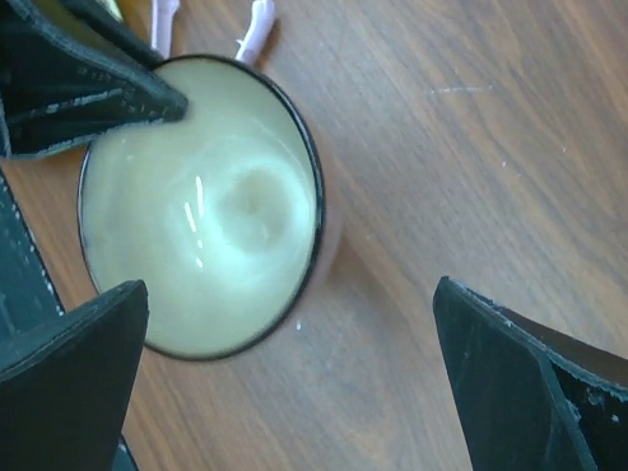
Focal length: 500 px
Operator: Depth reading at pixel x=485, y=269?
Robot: 33.0 centimeters
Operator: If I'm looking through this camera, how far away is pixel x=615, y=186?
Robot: 31.8 centimeters
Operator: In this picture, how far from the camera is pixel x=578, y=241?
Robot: 32.1 centimeters
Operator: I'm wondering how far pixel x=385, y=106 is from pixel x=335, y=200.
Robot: 7.4 centimeters
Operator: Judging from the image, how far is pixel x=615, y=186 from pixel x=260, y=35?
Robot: 25.5 centimeters
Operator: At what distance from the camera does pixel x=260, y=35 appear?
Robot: 35.0 centimeters
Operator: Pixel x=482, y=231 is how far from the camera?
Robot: 33.2 centimeters
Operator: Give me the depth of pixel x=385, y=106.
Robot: 34.9 centimeters
